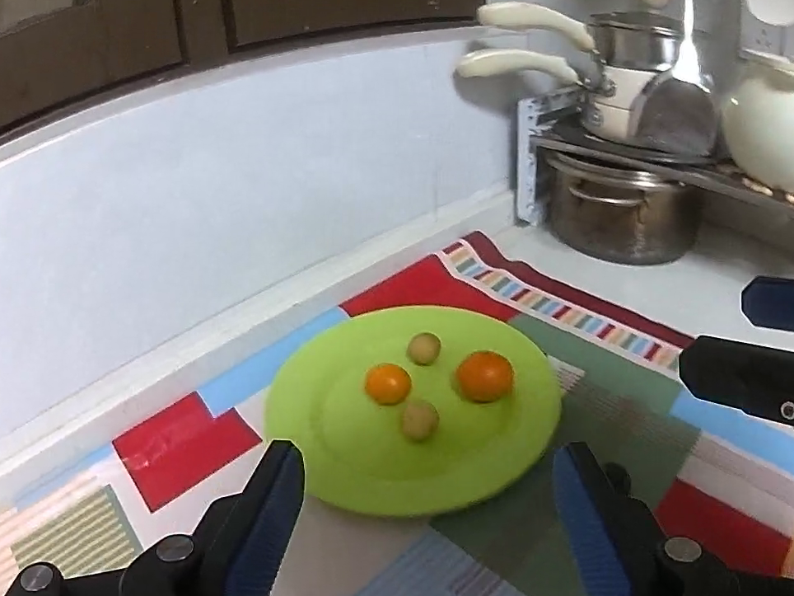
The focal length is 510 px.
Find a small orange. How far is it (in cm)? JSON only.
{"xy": [486, 373], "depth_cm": 36.1}
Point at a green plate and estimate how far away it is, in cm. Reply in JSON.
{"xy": [362, 466], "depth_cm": 32.9}
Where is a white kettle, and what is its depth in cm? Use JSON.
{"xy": [788, 117], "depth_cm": 34.1}
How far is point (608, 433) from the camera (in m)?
0.35
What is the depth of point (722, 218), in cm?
61.8
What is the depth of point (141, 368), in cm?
35.8
